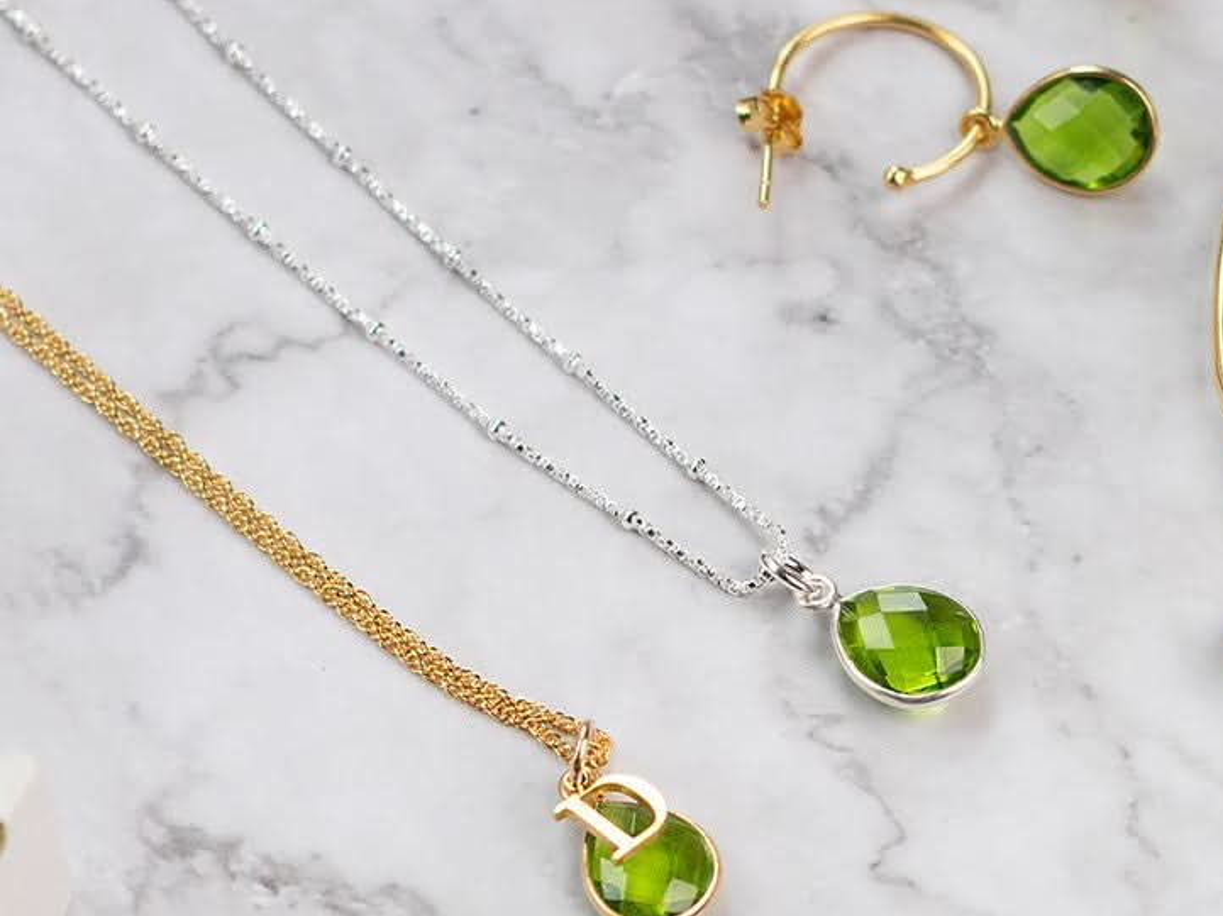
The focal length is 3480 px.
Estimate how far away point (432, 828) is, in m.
0.26
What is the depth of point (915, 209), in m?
0.29
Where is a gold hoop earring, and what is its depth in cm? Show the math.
Position in the image: (1037, 126)
Opposite edges: (741, 100), (1156, 132)
Apparent size = sqrt((1156 - 741)**2 + (132 - 100)**2) = 416 px
Physical size ~ 3.4 cm
Distance = focal length * physical size / apparent size = 3480 * 3.4 / 416 = 28.4 cm
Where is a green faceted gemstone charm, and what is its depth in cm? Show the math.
Position in the image: (1083, 129)
Opposite edges: (1005, 121), (1156, 136)
Apparent size = sqrt((1156 - 1005)**2 + (136 - 121)**2) = 152 px
Physical size ~ 1.2 cm
Distance = focal length * physical size / apparent size = 3480 * 1.2 / 152 = 27.5 cm
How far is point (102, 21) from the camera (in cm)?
29.7
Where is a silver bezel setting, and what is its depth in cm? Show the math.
Position in the image: (890, 693)
Opposite edges: (832, 647), (981, 674)
Apparent size = sqrt((981 - 832)**2 + (674 - 647)**2) = 151 px
Physical size ~ 1.1 cm
Distance = focal length * physical size / apparent size = 3480 * 1.1 / 151 = 25.4 cm
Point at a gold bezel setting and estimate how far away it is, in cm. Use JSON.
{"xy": [632, 844], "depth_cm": 25.8}
